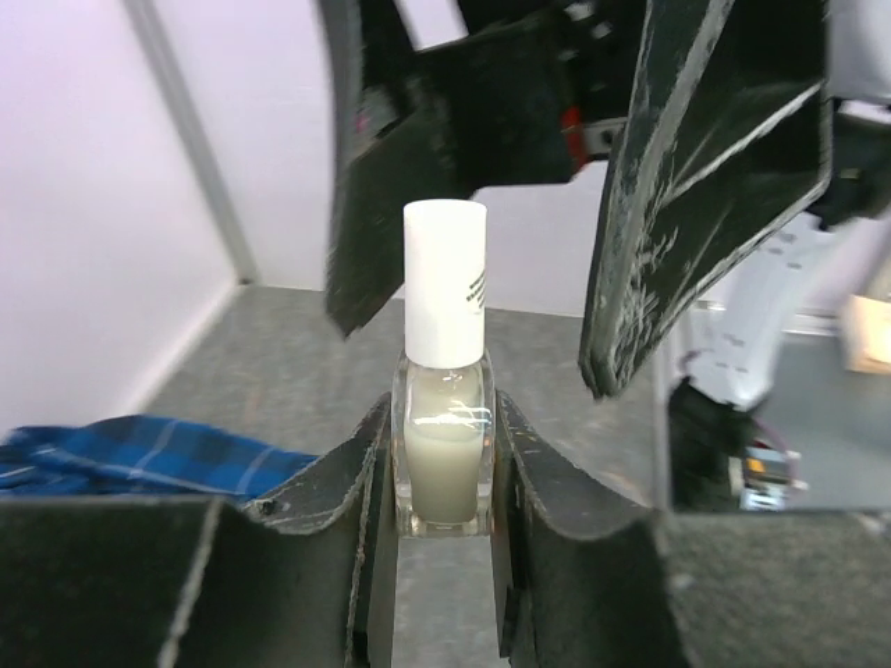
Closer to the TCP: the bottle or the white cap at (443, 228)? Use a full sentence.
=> Of the bottle and the white cap, the one closer to the gripper's fingertips is the bottle.
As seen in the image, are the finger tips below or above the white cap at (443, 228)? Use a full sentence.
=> The finger tips appear below the white cap at (443, 228) in the image.
